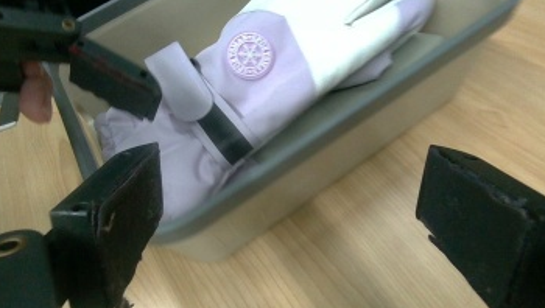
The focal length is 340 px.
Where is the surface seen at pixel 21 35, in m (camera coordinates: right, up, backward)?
(-0.093, 0.044, -0.119)

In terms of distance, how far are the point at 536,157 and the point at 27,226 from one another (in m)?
0.37

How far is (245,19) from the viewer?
0.703 ft

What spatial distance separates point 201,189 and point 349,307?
0.360 feet

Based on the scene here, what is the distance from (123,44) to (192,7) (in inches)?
2.50

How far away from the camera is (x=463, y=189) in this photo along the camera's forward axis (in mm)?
83

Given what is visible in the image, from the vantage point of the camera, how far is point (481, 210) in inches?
3.04

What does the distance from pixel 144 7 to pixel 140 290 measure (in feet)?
0.67

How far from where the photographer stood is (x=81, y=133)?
0.612ft

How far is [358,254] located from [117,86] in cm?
16.7

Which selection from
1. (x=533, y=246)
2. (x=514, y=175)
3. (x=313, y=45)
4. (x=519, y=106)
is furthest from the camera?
(x=519, y=106)

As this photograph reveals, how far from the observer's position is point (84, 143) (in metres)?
0.18

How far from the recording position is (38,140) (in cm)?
29.6

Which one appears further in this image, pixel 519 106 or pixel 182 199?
pixel 519 106

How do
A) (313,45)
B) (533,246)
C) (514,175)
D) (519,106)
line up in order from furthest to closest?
(519,106)
(514,175)
(313,45)
(533,246)

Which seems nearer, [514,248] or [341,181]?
[514,248]

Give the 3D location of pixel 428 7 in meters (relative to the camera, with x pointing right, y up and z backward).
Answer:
(0.100, 0.094, -0.219)

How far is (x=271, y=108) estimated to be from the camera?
0.649 ft

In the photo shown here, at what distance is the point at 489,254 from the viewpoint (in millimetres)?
76

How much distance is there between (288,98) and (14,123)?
286mm

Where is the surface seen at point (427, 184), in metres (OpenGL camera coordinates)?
(0.043, -0.008, -0.096)

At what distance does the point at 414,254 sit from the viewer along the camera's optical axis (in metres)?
0.21

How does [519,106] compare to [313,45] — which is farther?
[519,106]
